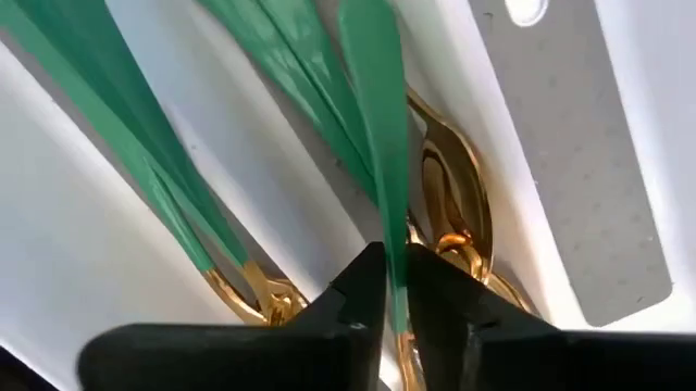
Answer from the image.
How far away does the spot at <246, 39> sit from the point where this was shot (millimeters)? A rough figure will do.
=> Roughly 99 mm.
Tell me the distance from the viewpoint to the spot at <628, 183>. Answer in millimeters. A rough figure will do.
=> Roughly 115 mm.
Out of the spot at <370, 101> and the spot at <505, 279>, which one is the farther away?
=> The spot at <505, 279>.
Quick one: depth of the spot at <319, 146> (millimeters)? A rough figure will do.
=> Roughly 113 mm.
From the camera, how far is the spot at <364, 262> (millimeters)? A rough figure will do.
=> Roughly 88 mm.
What distance separates the spot at <397, 162> from the camera (millimeters)? A rough figure will do.
=> Roughly 103 mm.
Taking depth into account, what's the distance between the spot at <246, 39> and the spot at <628, 183> (millimeters)? A rough figure will do.
=> Roughly 129 mm.
